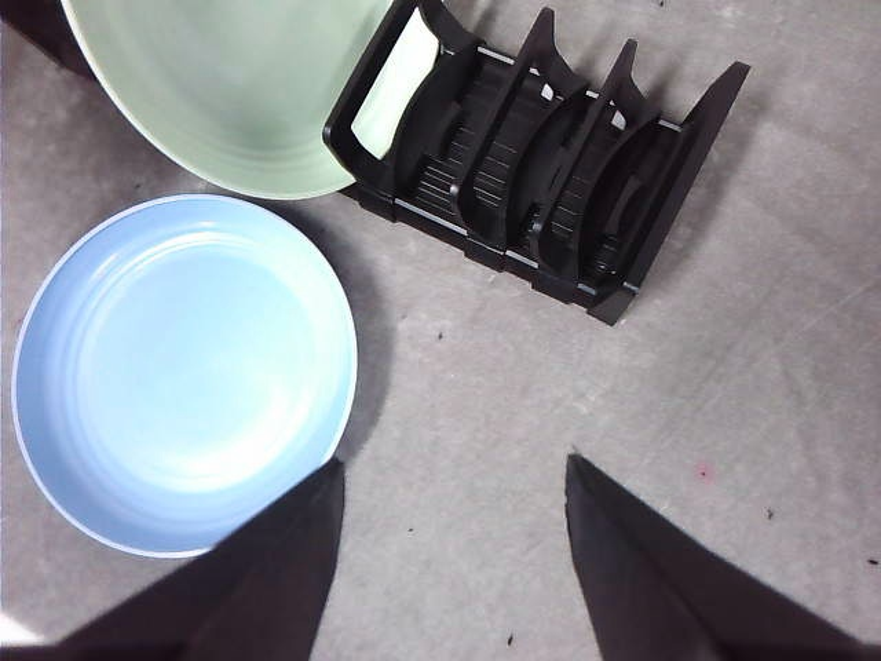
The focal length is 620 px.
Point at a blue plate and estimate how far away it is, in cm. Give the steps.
Pixel: (185, 365)
Endpoints: (33, 475), (324, 260)
Size in the image = sqrt((324 - 33)^2 + (475 - 260)^2) = 362 px
Real size ≈ 19.8 cm
Distance = focal length * real size / size in the image = 620 * 19.8 / 362 = 33.9 cm
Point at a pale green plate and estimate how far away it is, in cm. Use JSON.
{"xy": [230, 83], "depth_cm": 31.5}
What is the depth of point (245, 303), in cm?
36.7
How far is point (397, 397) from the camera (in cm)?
35.2
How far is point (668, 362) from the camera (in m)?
0.340
